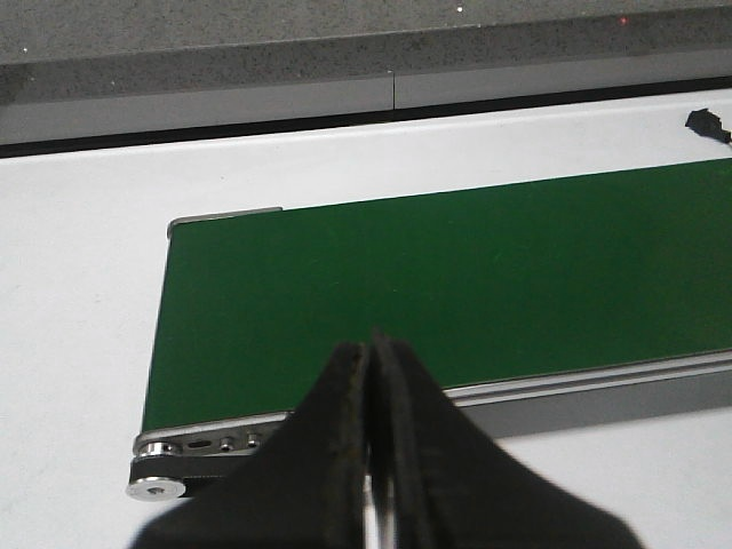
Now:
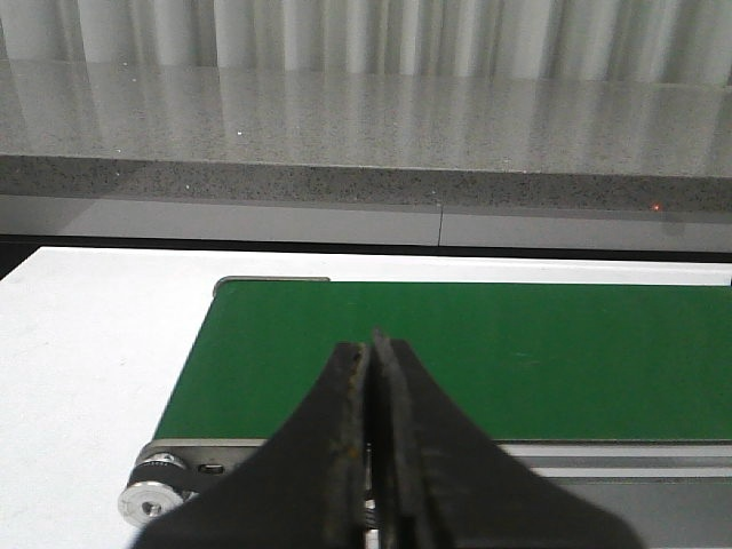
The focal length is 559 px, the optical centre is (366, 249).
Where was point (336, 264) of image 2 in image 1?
[290, 147]
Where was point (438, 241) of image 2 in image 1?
[393, 105]
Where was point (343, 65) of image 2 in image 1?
out of view
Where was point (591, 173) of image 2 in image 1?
[552, 18]
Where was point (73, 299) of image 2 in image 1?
[30, 228]
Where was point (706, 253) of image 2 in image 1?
[667, 84]
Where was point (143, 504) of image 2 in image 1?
[148, 489]
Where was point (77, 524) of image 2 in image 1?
[98, 473]
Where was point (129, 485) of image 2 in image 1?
[131, 480]
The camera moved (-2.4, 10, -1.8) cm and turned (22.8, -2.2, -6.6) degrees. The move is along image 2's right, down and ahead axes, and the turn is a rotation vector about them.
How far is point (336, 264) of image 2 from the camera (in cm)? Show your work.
Match in image 1: (290, 147)
Lens distortion: small
Without the rotation = (290, 147) rotated by (-22.8, 2.2, 6.6) degrees = (311, 365)
Disparity in y = 365 - 264 = 101 px
Pixels from centre = 365 - 249 = 116 px
Depth = (focal length * move down - pixels from centre * move ahead) / disparity = (559 * 10 - 116 * (-1.8)) / 101 = (5590 - (-208.8)) / 101 = 5798.8 / 101 = 57.4 cm
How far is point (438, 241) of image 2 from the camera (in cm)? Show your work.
Match in image 1: (393, 105)
Lens distortion: small
Without the rotation = (393, 105) rotated by (-22.8, 2.2, 6.6) degrees = (417, 336)
Disparity in y = 336 - 241 = 95 px
Pixels from centre = 336 - 249 = 87 px
Depth = (focal length * move down - pixels from centre * move ahead) / disparity = (559 * 10 - 87 * (-1.8)) / 95 = (5590 - (-156.6)) / 95 = 5746.6 / 95 = 60.5 cm
